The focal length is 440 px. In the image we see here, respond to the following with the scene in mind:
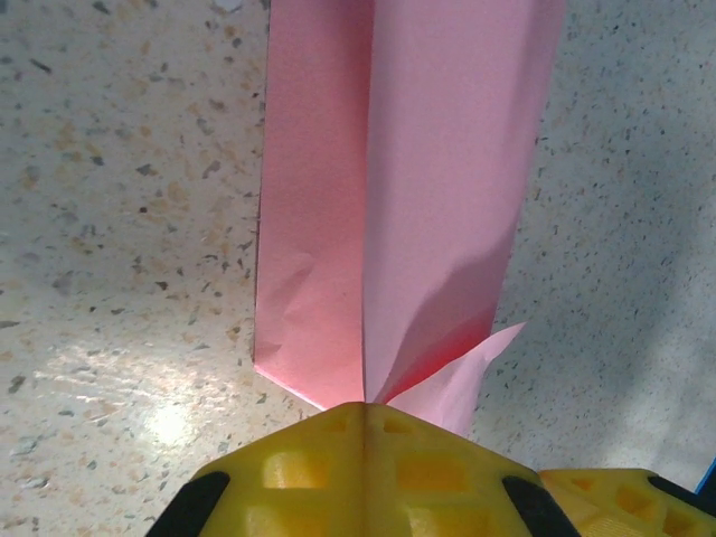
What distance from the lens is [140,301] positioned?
0.329 ft

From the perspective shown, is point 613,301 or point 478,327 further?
point 613,301

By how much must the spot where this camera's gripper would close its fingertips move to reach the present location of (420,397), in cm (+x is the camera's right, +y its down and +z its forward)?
(2.2, 1.4, 6.8)

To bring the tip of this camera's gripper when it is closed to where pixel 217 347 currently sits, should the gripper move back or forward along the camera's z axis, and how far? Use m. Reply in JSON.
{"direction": "forward", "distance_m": 0.022}

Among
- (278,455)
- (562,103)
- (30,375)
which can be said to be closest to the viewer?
(278,455)

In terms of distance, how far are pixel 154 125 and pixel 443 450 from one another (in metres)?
0.08

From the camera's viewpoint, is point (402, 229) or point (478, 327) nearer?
point (402, 229)

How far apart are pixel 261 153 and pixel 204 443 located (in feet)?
0.27

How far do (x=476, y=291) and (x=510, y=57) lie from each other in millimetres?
78

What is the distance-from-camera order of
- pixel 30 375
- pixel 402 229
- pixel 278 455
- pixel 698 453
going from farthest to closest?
pixel 698 453
pixel 402 229
pixel 30 375
pixel 278 455

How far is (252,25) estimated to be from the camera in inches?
3.65

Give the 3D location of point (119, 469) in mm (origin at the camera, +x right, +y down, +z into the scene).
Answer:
(-62, 52, 112)

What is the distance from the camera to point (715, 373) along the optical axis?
0.37m

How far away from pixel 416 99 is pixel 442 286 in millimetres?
62

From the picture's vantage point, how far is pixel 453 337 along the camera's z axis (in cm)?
16.1

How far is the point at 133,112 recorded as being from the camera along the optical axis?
0.285 feet

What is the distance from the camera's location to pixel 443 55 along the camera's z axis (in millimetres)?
116

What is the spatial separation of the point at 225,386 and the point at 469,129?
0.10m

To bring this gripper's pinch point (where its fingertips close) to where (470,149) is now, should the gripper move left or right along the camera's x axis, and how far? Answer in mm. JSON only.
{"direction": "right", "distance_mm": 33}

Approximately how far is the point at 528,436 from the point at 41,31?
0.810ft

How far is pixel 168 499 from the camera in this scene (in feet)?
0.40

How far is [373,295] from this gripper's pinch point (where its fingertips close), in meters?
0.05

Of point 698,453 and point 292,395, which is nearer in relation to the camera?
point 292,395

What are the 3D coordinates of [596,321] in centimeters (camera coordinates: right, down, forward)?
(12.3, 2.8, 22.3)

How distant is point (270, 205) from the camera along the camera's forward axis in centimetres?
10.8

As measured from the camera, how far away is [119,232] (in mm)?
93

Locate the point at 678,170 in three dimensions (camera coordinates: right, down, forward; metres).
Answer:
(0.159, -0.048, 0.214)
